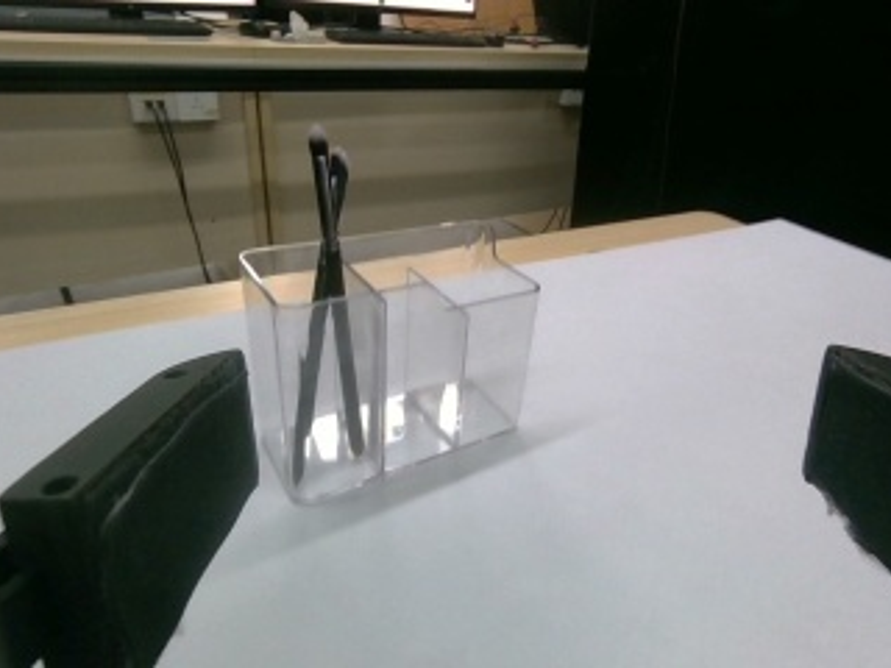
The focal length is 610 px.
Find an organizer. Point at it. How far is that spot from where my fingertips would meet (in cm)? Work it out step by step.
Where the fingertips would meet: at (523, 374), depth ~ 11.4 cm
Organizer: at (427, 327), depth ~ 26.1 cm
Forward = object depth - fingertip depth = 26.1 - 11.4 = 14.7 cm
Right of the fingertips ~ -2.9 cm
Down from the fingertips ~ -1.1 cm
Straight-line distance = sqrt(forward**2 + right**2 + down**2) = sqrt(14.7**2 + (-2.9)**2 + (-1.1)**2) = 15.0 cm
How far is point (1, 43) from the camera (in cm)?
105.7
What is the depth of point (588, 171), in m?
1.528
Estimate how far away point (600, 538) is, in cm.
27.0
